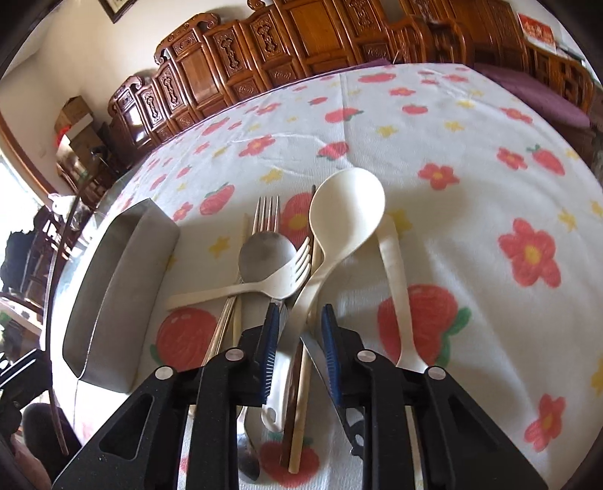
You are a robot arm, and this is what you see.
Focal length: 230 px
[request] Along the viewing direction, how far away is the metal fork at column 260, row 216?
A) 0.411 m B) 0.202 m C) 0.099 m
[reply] B
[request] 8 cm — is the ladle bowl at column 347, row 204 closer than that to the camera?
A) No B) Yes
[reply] A
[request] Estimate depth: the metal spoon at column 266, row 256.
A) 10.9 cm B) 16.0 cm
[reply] B
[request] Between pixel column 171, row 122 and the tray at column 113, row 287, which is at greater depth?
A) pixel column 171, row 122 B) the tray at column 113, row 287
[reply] A
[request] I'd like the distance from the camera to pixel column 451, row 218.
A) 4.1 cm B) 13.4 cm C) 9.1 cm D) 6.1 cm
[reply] B
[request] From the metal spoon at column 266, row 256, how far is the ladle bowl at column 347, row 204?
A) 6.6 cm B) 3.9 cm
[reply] A
